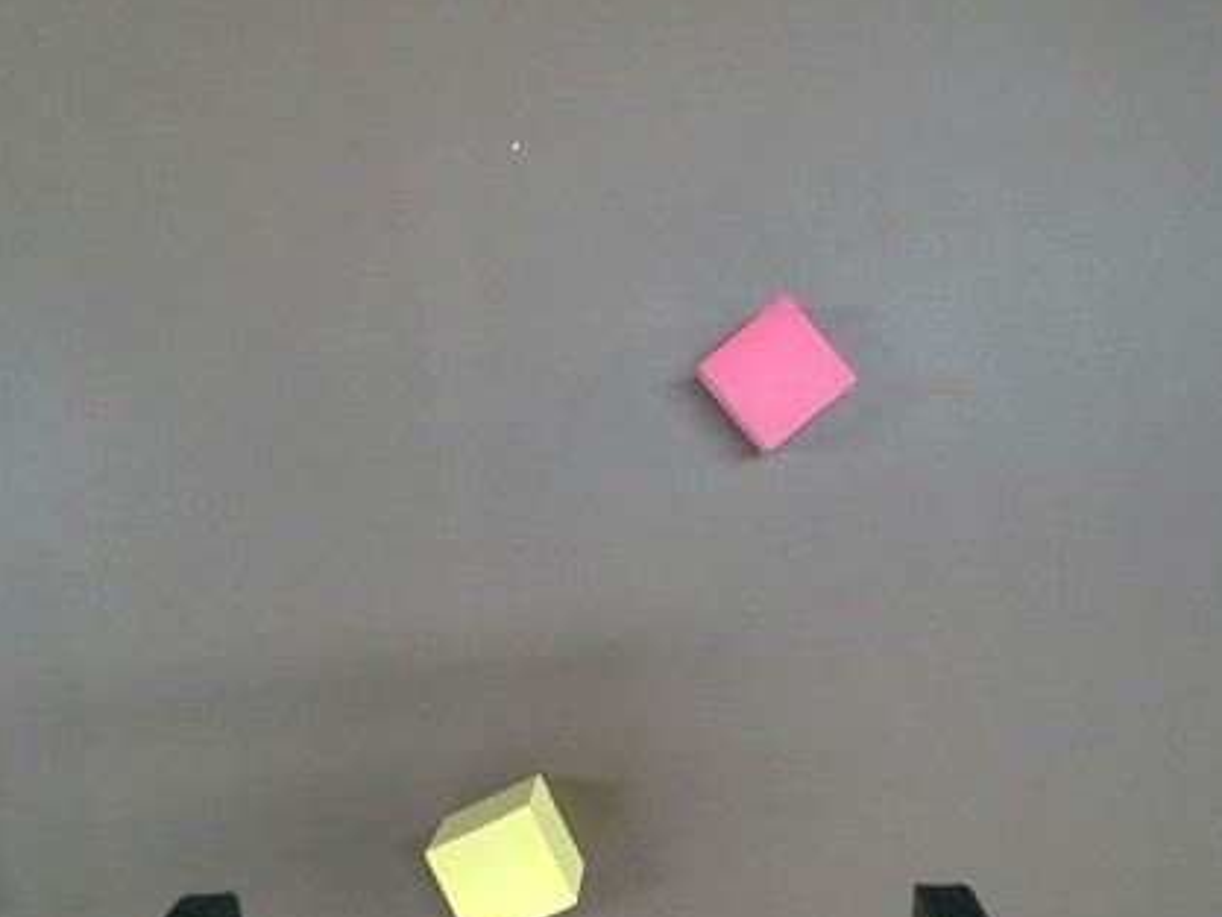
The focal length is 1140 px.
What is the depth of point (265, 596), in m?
0.662
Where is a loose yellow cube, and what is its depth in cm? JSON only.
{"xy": [505, 865], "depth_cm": 60.0}
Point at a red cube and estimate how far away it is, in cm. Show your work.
Position in the image: (772, 370)
Opposite edges: (726, 415), (821, 337)
Size in pixels = √((821 − 726)² + (415 − 337)²) = 123 px
Physical size ≈ 6.4 cm
Depth = focal length × physical size ÷ size in pixels = 1140 × 6.4 ÷ 123 = 59.3 cm
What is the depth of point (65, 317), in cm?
66.0
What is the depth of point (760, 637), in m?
0.653
